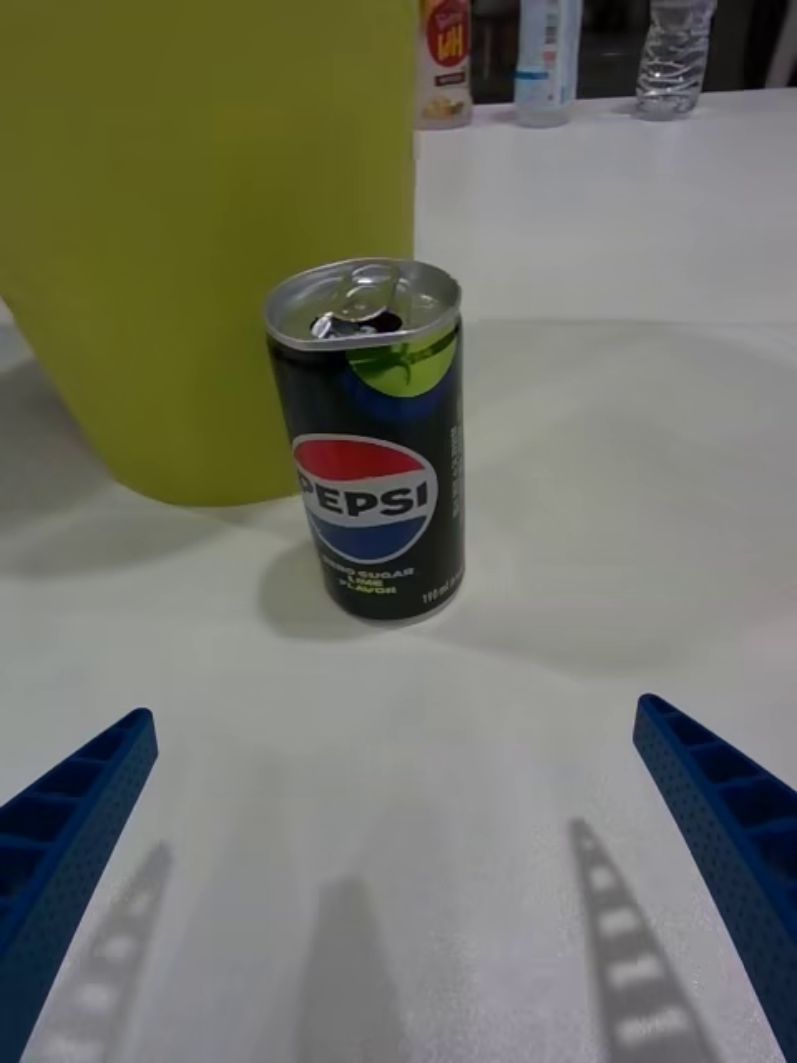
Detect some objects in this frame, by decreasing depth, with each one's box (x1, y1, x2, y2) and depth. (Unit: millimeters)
bottle with red label: [418, 0, 473, 128], 672 mm
clear plastic bottle: [636, 0, 716, 120], 663 mm
bottle with blue label: [515, 0, 583, 128], 654 mm
yellow-green plastic bin: [0, 0, 417, 505], 180 mm
black pepsi can: [266, 259, 463, 621], 154 mm

